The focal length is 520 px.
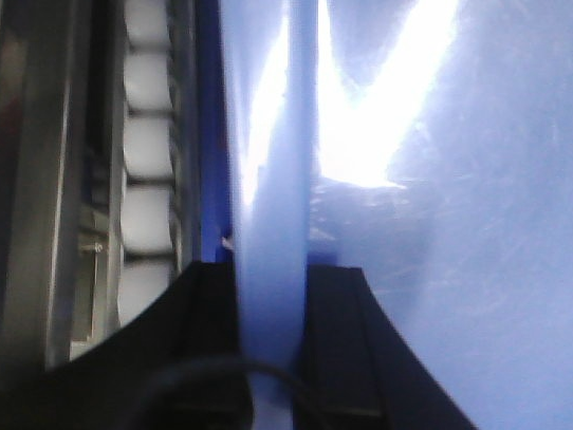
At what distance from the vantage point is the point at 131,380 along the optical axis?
0.07 meters

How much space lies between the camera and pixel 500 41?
164mm

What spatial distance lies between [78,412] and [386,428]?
0.04 meters

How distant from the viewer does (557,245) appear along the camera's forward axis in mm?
180

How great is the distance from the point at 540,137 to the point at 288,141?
110mm

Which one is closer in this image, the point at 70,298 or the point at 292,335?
the point at 292,335

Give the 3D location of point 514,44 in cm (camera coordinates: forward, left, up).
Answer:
(16.8, -7.2, 5.4)

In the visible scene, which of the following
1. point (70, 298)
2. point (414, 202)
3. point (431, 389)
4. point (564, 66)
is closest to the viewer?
point (431, 389)

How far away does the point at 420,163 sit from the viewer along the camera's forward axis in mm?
126

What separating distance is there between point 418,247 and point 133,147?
0.516ft

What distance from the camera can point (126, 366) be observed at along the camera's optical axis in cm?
7.3

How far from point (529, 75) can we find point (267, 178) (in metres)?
0.11

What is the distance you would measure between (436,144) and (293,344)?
0.06 m

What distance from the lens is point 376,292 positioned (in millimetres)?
169

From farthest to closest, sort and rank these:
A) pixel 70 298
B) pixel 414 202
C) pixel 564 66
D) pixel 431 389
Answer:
pixel 70 298
pixel 564 66
pixel 414 202
pixel 431 389

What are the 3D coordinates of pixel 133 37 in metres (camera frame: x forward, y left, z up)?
(0.264, 0.079, 0.092)

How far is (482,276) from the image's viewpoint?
162 mm

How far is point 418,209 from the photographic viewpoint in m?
0.13

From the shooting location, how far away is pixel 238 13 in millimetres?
83

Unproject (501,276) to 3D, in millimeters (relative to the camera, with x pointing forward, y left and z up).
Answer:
(168, -67, -19)

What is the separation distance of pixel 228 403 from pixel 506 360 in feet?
0.47

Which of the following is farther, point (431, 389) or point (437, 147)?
point (437, 147)

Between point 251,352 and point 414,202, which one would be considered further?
point 414,202
